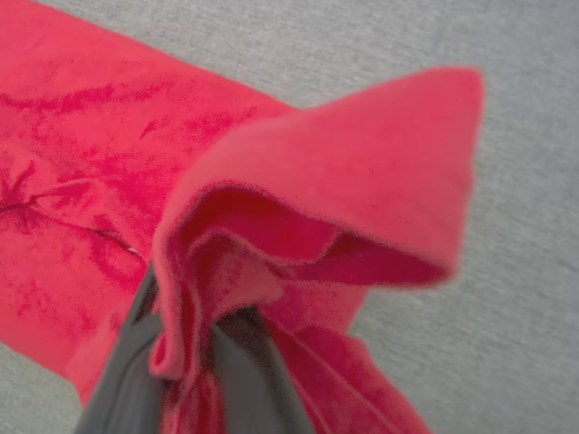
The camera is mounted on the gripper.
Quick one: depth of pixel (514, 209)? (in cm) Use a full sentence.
Pixel (514, 209) is at a depth of 19.0 centimetres.

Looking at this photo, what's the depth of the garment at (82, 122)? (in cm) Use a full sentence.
The scene depth at the garment at (82, 122) is 17.5 centimetres.

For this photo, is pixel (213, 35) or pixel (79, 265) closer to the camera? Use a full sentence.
Between pixel (213, 35) and pixel (79, 265), the one that comes first in depth is pixel (79, 265).

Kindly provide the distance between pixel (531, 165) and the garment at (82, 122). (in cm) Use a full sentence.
The straight-line distance between pixel (531, 165) and the garment at (82, 122) is 18.2 centimetres.

